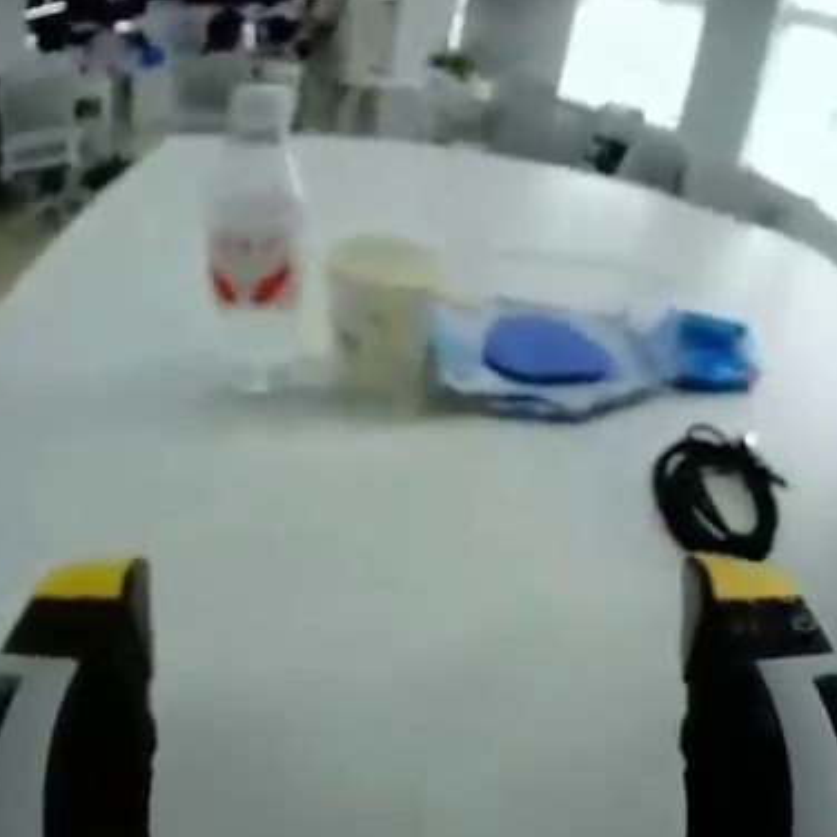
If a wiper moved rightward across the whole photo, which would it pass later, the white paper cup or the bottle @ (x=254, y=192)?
The white paper cup.
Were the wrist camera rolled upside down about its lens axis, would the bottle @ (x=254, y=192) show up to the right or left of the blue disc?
Right.
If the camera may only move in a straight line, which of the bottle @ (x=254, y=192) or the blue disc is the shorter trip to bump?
The bottle.
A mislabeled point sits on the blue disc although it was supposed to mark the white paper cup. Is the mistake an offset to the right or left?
Right.
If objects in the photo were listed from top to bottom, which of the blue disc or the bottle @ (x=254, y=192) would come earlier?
The bottle.
